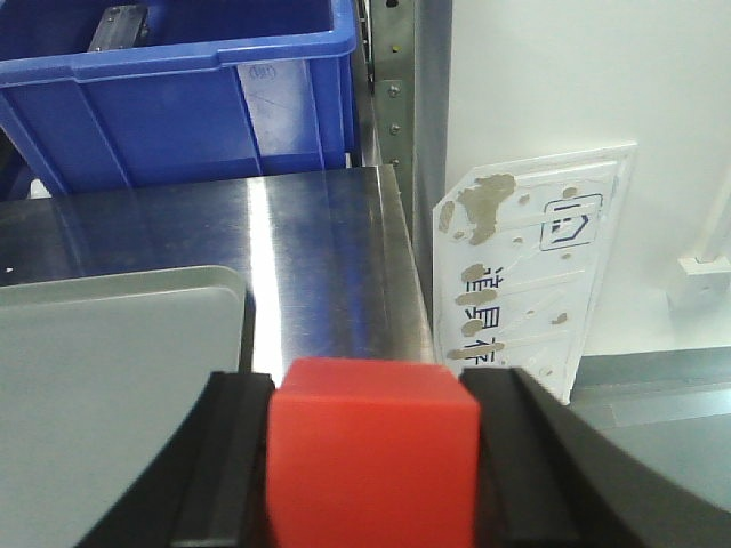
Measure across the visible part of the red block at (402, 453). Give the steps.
Physical size ≈ 3.1 cm
Edges: (268, 453), (476, 453)
Size in the image = 476 - 268 = 208 px
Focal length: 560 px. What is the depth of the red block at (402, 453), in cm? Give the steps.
Distance from the camera = focal length × physical size / size in the image = 560 × 3.1 / 208 = 8.3 cm
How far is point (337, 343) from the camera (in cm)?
39.3
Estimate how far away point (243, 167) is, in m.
0.57
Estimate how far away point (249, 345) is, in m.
0.40
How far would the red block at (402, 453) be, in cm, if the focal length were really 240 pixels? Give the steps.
Distance from the camera = focal length × physical size / size in the image = 240 × 3.1 / 208 = 3.6 cm
